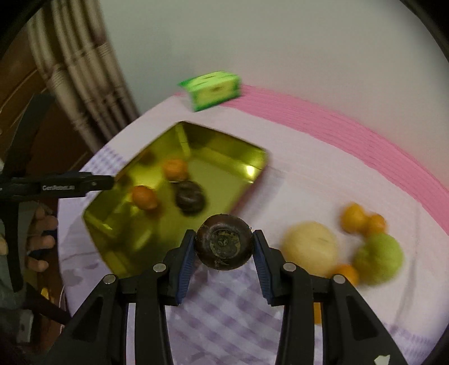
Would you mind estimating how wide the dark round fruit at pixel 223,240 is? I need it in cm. about 3.8 cm
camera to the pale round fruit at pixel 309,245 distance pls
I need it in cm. about 14.1 cm
